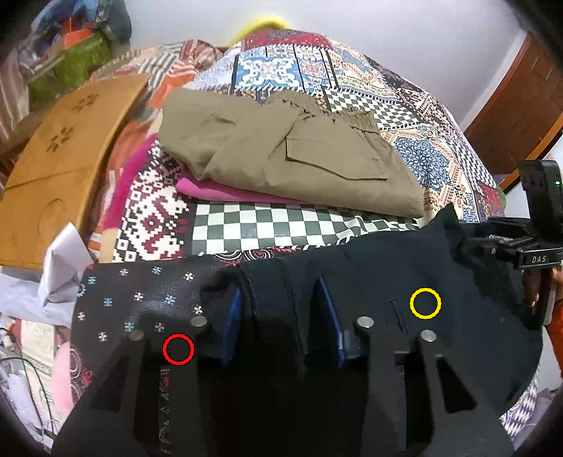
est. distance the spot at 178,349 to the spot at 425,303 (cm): 15.0
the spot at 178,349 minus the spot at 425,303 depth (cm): -6.3
